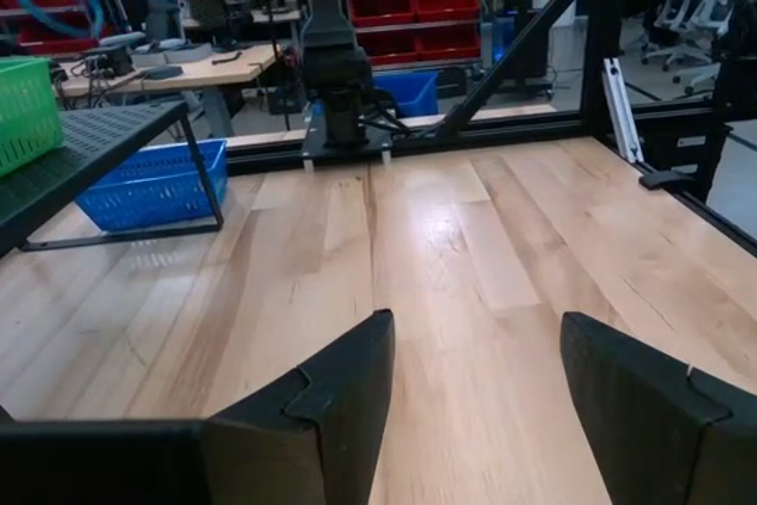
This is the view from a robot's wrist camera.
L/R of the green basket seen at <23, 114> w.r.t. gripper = left
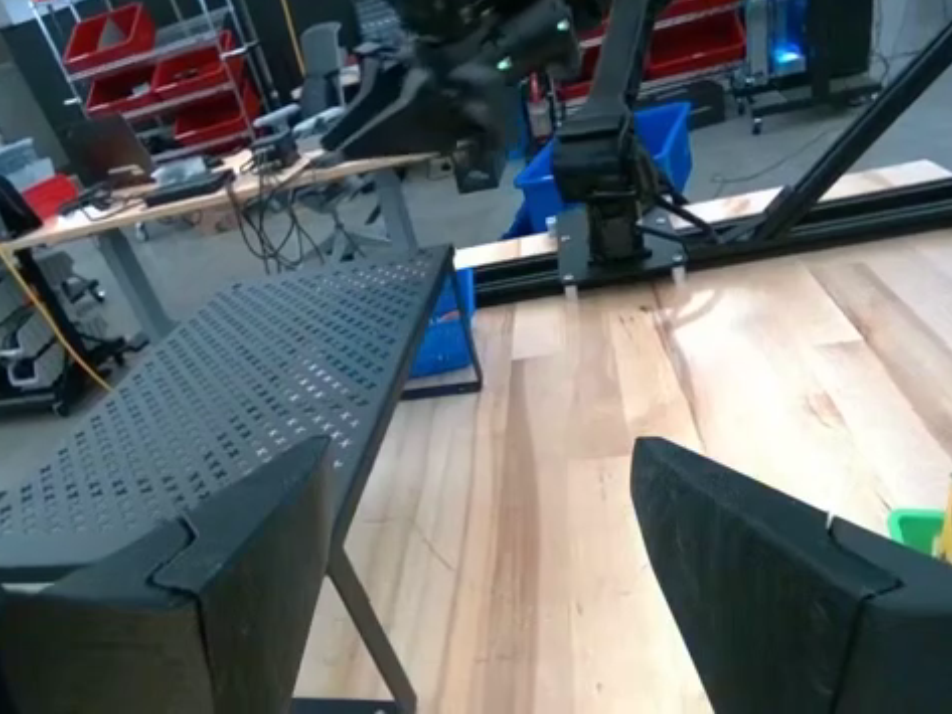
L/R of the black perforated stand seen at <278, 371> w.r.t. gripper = left
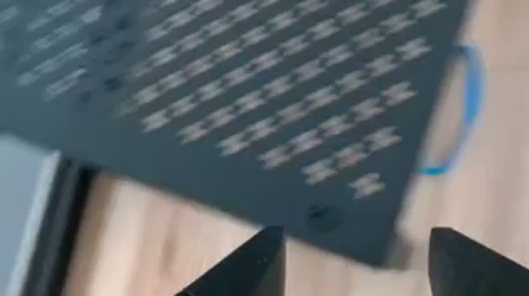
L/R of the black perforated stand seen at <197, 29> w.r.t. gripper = left
